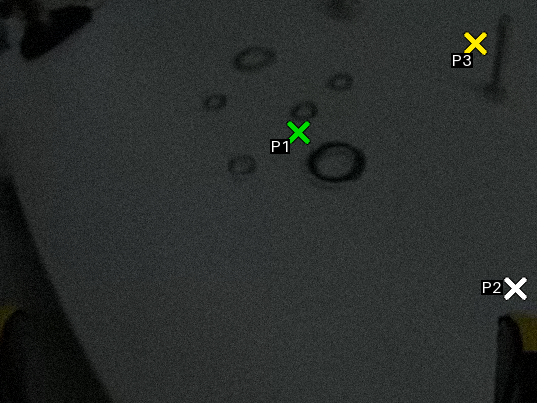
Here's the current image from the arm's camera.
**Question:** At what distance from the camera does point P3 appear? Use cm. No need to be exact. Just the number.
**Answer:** 30

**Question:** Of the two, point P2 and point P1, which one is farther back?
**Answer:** point P1

